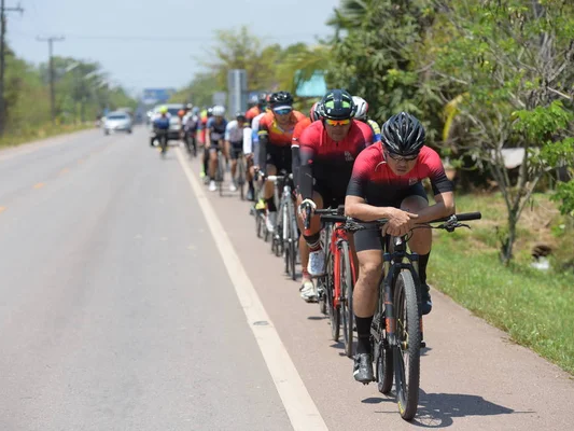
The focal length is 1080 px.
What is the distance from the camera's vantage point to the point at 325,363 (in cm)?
752

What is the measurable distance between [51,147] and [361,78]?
118 feet

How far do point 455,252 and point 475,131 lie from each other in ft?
6.59

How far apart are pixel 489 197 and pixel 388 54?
417 centimetres

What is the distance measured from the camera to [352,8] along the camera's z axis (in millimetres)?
25348

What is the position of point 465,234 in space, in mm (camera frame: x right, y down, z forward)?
(3196, 337, 19305)

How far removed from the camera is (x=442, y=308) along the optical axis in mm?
9847

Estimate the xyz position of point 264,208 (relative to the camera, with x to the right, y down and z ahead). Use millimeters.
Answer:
(-299, -92, 14257)

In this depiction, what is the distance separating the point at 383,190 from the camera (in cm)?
661

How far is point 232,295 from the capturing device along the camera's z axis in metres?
10.5

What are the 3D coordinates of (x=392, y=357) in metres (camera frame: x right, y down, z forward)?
(0.62, 0.83, 6.35)

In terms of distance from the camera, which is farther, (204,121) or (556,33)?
(204,121)

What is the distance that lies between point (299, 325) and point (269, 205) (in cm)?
479

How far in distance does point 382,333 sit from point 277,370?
1159 mm

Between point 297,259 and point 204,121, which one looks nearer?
point 297,259

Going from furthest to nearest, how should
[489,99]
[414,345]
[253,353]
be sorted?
1. [489,99]
2. [253,353]
3. [414,345]

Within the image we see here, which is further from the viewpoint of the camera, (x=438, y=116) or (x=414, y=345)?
(x=438, y=116)

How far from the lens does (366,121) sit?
9.44 meters

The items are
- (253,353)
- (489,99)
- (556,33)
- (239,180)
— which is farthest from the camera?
(239,180)

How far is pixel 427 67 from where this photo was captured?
16130 mm

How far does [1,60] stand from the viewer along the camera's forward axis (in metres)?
60.8

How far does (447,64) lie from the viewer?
14388mm

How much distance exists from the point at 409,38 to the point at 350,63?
503 centimetres
